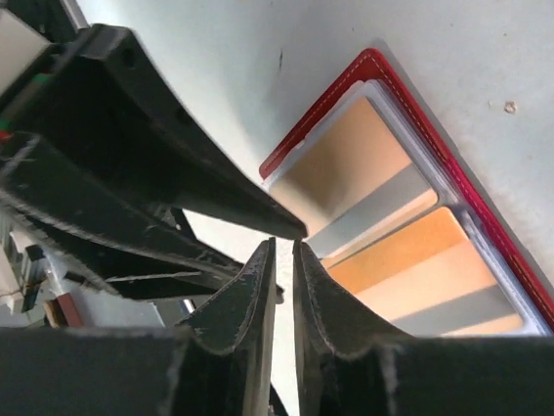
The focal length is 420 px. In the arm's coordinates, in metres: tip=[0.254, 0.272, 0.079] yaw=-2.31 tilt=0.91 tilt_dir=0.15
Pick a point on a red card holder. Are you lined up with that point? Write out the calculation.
Red card holder: pixel (368, 68)
Going straight down, the gripper lands at: (375, 205)
Error right in the image ≈ -0.014 m
Error up in the image ≈ 0.058 m
Image right, in the arm's axes = (cos(yaw), sin(yaw)) = (cos(-2.31), sin(-2.31)) = (-0.674, -0.739)
Image up, in the arm's axes = (-sin(yaw), cos(yaw)) = (0.739, -0.674)
Move = error right * image right + error up * image up = -0.014 * (-0.674, -0.739) + 0.058 * (0.739, -0.674) = (0.052, -0.029) m
Target = tip + move = (0.254, 0.272) + (0.052, -0.029) = (0.306, 0.243) m
Distance to move = sqrt(0.052^2 + (-0.029)^2) = 0.060 m
Lined up (within 0.02 m)? 0.060 >= 0.02, so no
